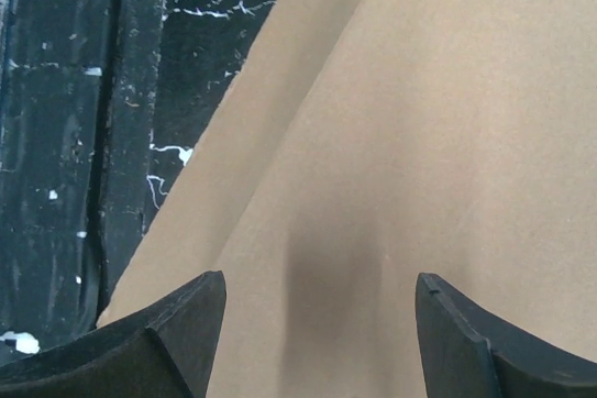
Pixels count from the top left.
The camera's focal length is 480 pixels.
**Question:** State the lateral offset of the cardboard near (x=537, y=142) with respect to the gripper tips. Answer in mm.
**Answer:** The off-center distance of the cardboard near (x=537, y=142) from the gripper centerline is 83 mm right.

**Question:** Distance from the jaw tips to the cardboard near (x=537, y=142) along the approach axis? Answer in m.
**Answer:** The along-axis distance from the fingertips to the cardboard near (x=537, y=142) works out to 0.057 m.

